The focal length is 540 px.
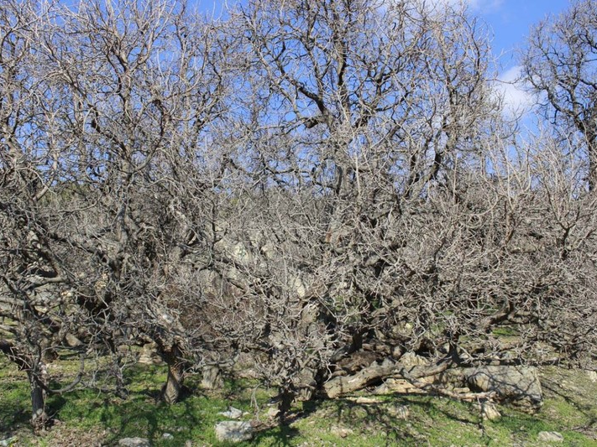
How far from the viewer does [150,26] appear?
747 cm

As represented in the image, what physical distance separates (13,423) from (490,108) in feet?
26.7

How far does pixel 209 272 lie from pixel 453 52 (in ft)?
16.9

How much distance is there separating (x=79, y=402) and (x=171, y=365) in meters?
1.43

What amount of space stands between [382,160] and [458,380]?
16.4 ft

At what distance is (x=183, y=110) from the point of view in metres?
7.58

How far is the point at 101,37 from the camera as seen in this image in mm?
7139

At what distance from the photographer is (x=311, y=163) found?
8.50 meters

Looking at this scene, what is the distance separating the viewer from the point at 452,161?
26.1 ft

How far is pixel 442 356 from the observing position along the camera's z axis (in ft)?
25.8

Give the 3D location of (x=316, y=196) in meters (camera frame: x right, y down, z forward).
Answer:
(0.28, -0.41, 8.26)

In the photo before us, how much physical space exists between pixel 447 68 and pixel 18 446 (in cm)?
774

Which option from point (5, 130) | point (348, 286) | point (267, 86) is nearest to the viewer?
point (5, 130)

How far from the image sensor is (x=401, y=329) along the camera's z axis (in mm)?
8889

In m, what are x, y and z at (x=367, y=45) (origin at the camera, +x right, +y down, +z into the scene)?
(1.14, -2.96, 9.01)

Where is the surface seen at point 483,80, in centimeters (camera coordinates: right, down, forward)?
(282, -219, 827)

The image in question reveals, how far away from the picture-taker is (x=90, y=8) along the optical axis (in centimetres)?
734

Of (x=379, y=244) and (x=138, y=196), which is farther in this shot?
(x=138, y=196)

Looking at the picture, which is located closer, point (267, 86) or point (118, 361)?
point (118, 361)

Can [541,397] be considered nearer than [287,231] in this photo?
No

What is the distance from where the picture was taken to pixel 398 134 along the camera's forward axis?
8.11 m

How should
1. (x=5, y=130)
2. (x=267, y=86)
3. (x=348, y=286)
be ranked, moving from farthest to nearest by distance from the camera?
1. (x=267, y=86)
2. (x=348, y=286)
3. (x=5, y=130)

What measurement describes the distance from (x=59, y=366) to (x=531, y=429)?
26.4 feet
